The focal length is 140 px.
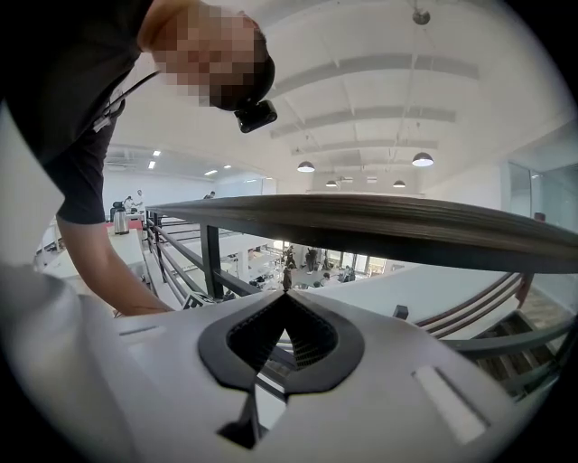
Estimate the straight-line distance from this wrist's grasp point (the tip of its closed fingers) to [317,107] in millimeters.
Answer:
3251

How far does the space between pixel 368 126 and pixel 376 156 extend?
147.8 cm

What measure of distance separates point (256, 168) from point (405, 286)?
3.549 metres

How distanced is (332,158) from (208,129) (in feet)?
12.298

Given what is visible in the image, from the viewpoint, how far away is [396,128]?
85.60 inches

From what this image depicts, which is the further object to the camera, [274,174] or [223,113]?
[274,174]

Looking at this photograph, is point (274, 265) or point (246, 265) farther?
point (274, 265)

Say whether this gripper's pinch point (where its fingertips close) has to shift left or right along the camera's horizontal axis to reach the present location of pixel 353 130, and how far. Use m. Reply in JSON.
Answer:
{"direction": "right", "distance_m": 1.523}

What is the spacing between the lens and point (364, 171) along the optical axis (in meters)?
4.537

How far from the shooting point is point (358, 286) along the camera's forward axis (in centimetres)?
115.6

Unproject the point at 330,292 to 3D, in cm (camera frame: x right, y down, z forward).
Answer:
(41.9, 64.6, 130.0)

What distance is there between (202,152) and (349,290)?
305.3 cm

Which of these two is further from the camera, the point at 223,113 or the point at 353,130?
the point at 353,130

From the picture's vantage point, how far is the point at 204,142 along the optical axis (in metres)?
2.039

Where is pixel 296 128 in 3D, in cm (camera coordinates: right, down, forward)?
(18.2, -239.2, 285.1)

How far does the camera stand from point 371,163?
381.7 centimetres

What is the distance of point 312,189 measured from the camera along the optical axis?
18.922 feet

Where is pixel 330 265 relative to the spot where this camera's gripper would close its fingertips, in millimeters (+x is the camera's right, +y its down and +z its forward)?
(1909, 1621, 6007)

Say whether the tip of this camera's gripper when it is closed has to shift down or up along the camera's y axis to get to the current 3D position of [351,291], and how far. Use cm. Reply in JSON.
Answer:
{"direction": "down", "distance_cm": 54.6}

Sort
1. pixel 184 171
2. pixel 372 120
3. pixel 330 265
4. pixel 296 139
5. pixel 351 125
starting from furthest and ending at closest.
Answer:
pixel 330 265 → pixel 184 171 → pixel 296 139 → pixel 351 125 → pixel 372 120

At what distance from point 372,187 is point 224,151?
16.005 feet

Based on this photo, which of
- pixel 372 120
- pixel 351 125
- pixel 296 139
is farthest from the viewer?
pixel 296 139

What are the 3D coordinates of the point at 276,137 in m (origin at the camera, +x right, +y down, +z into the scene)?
(-0.319, -2.382, 3.197)

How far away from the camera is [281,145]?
373.9cm

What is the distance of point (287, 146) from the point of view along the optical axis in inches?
150.74

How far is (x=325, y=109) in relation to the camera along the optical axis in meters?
2.201

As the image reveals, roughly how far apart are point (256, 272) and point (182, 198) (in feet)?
13.412
